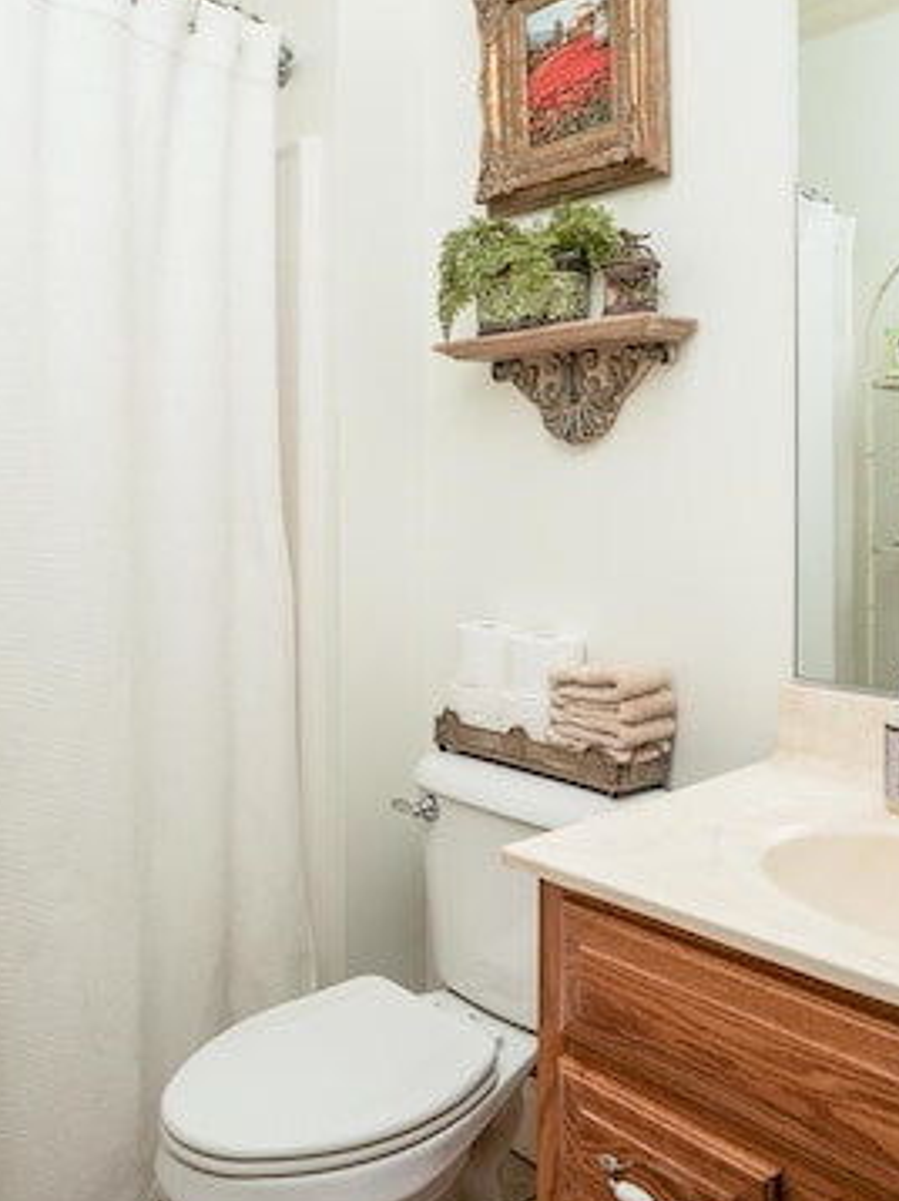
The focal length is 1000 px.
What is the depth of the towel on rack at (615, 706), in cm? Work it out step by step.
Opposite edges: (551, 702), (678, 702)
Actual size ≈ 18.8 cm
Size in pixels = 678 - 551 = 127 px
Distance = focal length × actual size / size in pixels = 1000 × 18.8 / 127 = 148.0 cm
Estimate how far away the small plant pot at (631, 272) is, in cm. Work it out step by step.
Opposite edges: (628, 230), (628, 314)
Actual size ≈ 12.9 cm
Size in pixels = 314 - 230 = 84 px
Distance = focal length × actual size / size in pixels = 1000 × 12.9 / 84 = 153.6 cm
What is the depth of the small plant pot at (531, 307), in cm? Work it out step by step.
Opposite edges: (476, 308), (590, 289)
Actual size ≈ 18.5 cm
Size in pixels = √((590 - 476)² + (308 - 289)²) = 116 px
Distance = focal length × actual size / size in pixels = 1000 × 18.5 / 116 = 159.5 cm
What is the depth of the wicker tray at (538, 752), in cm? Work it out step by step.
Opposite edges: (434, 736), (670, 779)
Actual size ≈ 36.4 cm
Size in pixels = √((670 - 434)² + (779 - 736)²) = 240 px
Distance = focal length × actual size / size in pixels = 1000 × 36.4 / 240 = 151.7 cm
